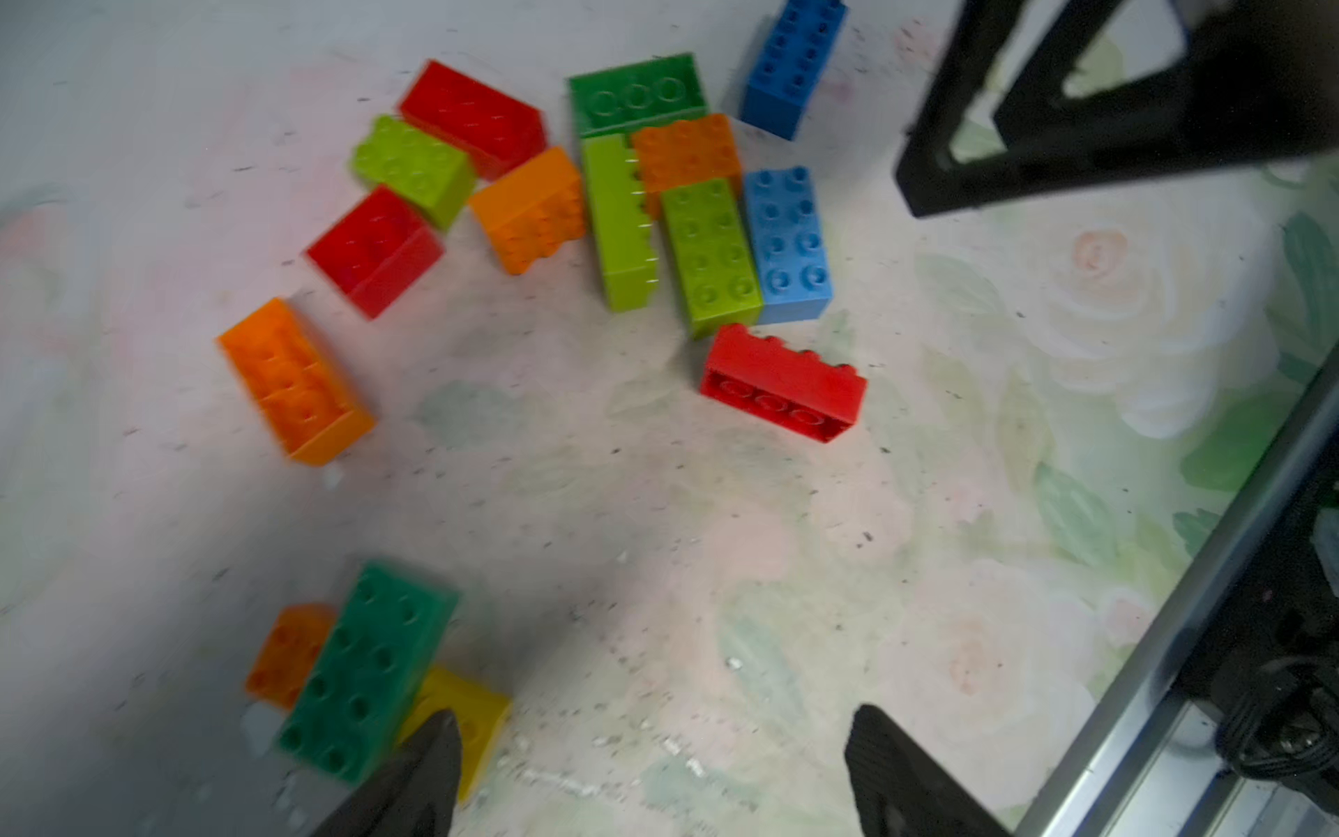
the orange brick at (532, 207) how wide
Answer in inches. Just the number.
1.8
How far back from the lens is the blue brick at (783, 79), in inches? Just the number.
9.0
